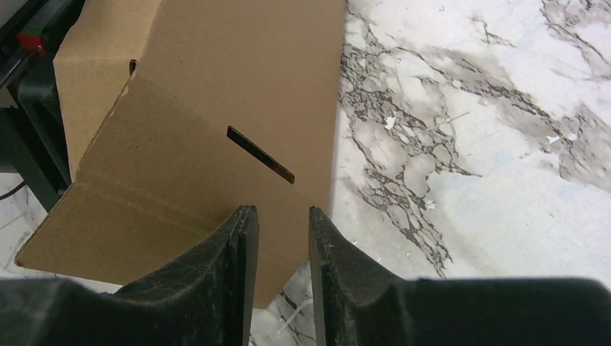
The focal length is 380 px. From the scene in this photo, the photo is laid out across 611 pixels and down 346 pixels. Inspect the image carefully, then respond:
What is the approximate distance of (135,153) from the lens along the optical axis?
4.40 inches

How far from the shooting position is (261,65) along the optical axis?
16.2 centimetres

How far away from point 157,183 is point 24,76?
5.3cm

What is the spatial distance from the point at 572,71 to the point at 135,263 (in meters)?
0.247

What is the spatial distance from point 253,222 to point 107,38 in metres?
0.074

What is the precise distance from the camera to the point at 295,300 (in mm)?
199

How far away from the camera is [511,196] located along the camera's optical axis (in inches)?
7.79

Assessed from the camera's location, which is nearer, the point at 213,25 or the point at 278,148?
the point at 213,25

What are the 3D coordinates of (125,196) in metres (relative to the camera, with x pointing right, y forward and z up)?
(-0.056, 0.116, -0.007)

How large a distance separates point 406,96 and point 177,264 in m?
0.185

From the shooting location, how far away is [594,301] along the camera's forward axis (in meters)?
0.033

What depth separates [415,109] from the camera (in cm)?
22.8

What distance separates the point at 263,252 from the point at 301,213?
2.7cm

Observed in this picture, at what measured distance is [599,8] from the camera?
0.231 meters

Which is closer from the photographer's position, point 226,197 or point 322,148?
point 226,197

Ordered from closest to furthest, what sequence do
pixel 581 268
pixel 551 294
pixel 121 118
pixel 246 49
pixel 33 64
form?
pixel 551 294 → pixel 121 118 → pixel 33 64 → pixel 246 49 → pixel 581 268

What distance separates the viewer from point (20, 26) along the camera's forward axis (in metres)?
0.128

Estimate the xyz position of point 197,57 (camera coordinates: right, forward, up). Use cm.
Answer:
(-3.6, 12.5, 3.9)

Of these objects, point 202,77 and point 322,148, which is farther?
point 322,148

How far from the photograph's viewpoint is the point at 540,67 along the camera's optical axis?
0.223 m

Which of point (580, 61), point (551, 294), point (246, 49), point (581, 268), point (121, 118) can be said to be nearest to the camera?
point (551, 294)

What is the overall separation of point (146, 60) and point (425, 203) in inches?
6.13

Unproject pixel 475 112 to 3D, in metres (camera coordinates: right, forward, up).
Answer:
(0.098, 0.220, 0.035)
